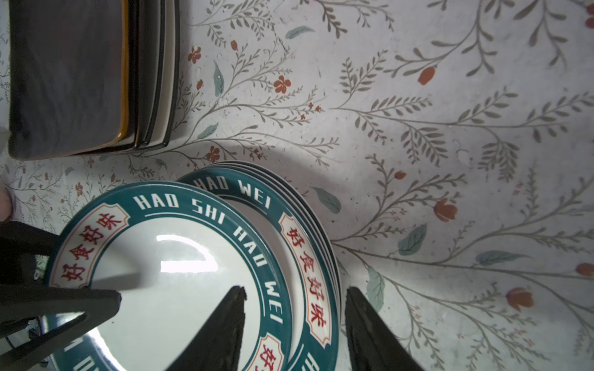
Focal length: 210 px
how far away is the spot at pixel (521, 156) from the camera in this shot
11.6cm

Taking 7cm as the threshold, is the spot at pixel (343, 190) beyond it from the camera?
Yes

Quick one: depth of the spot at pixel (304, 140)?
16.4cm

Is the distance from the camera to the spot at pixel (88, 125) greater than the distance to the spot at pixel (426, 173)?
Yes

What is the distance between the spot at pixel (88, 125) and the spot at pixel (426, 173), measured point to point?
27.3cm

